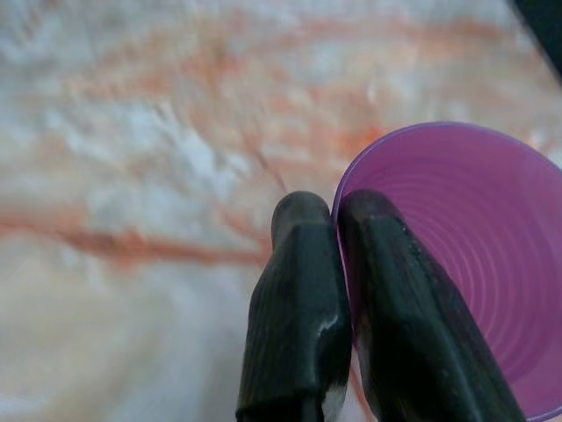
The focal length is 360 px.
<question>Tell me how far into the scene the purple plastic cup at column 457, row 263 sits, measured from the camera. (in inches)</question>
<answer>Estimated at 5.3 in.</answer>
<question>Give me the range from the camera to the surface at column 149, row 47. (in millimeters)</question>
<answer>Roughly 391 mm from the viewpoint.</answer>
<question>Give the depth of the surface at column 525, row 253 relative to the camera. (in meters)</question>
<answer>Around 0.123 m.</answer>
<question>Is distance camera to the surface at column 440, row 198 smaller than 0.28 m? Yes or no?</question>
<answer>yes</answer>
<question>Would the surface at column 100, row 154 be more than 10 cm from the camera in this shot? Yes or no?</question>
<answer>yes</answer>
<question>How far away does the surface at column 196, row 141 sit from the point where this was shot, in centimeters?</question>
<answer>27.7 cm from the camera.</answer>
